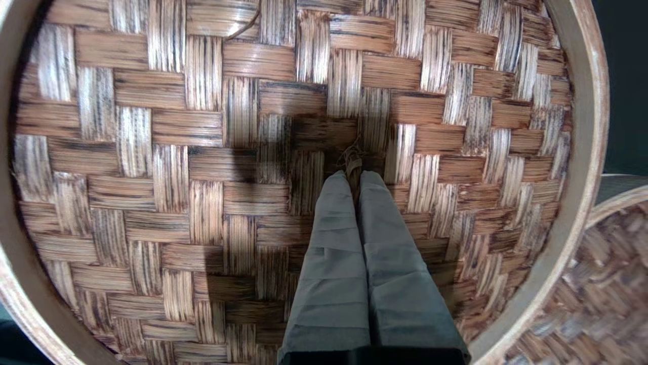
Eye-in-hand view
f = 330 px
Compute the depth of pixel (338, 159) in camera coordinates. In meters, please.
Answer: 0.143 m
